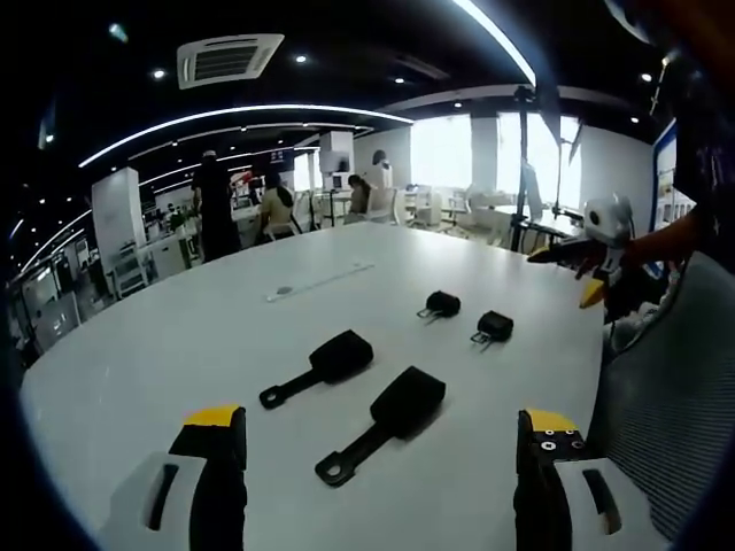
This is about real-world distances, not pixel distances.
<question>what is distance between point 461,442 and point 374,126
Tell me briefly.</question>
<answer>About 5.70 meters, straight-line.</answer>
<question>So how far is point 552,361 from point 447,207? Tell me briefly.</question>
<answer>Somewhere around 3.44 meters.</answer>
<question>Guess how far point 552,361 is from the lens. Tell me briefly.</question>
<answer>Roughly 0.27 meters.</answer>
